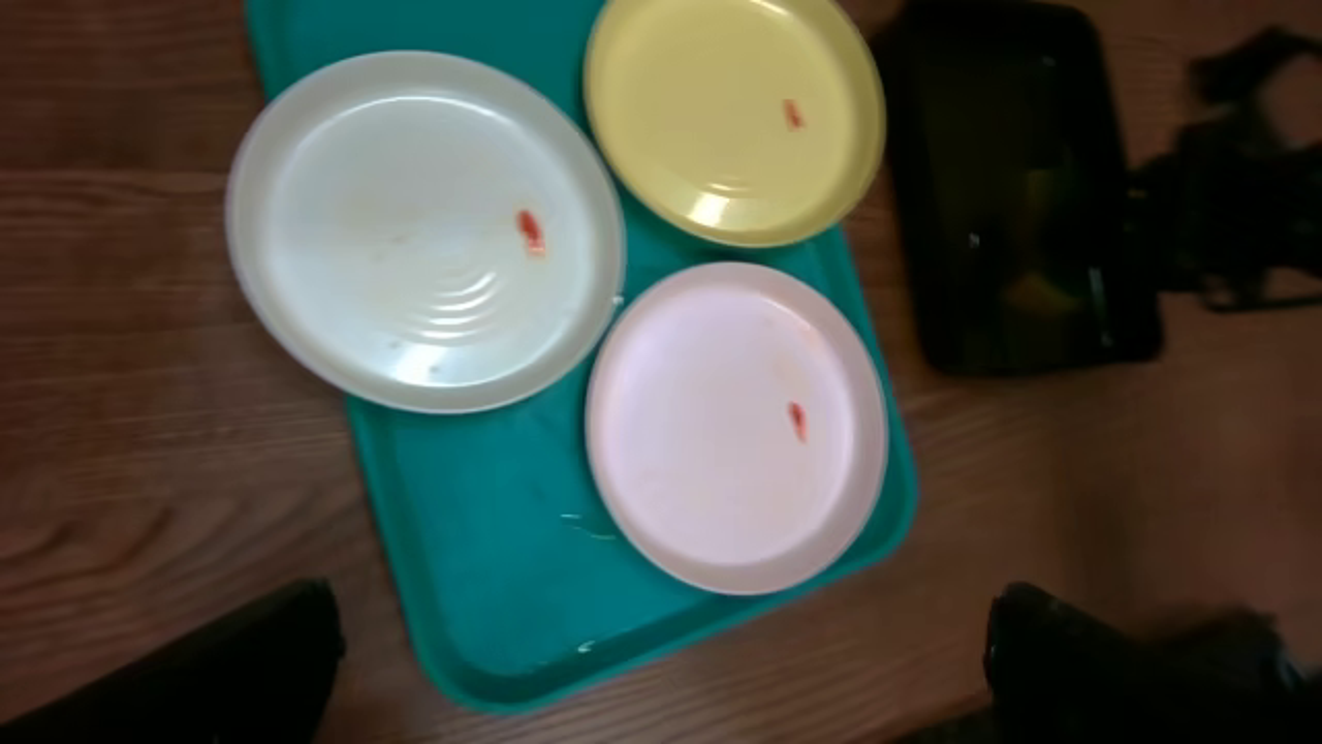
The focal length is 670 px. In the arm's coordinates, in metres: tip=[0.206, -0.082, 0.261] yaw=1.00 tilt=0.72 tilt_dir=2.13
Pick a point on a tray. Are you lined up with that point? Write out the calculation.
Tray: pixel (496, 579)
Where the gripper would land if lowered vertically: (476, 525)
Error right in the image ≈ 0.012 m
Error up in the image ≈ -0.026 m
Image right, in the arm's axes = (cos(yaw), sin(yaw)) = (cos(1.00), sin(1.00)) = (0.540, 0.841)
Image up, in the arm's axes = (-sin(yaw), cos(yaw)) = (-0.841, 0.540)
Move = error right · image right + error up · image up = 0.012 · (0.540, 0.841) + (-0.026) · (-0.841, 0.540) = (0.028, -0.004) m
New position = tip + move = (0.206, -0.082) + (0.028, -0.004) = (0.234, -0.086) m
Distance to move = √(0.028² + (-0.004)²) = 0.028 m
Lined up (within 0.02 m)? 0.028 ≥ 0.02, so no
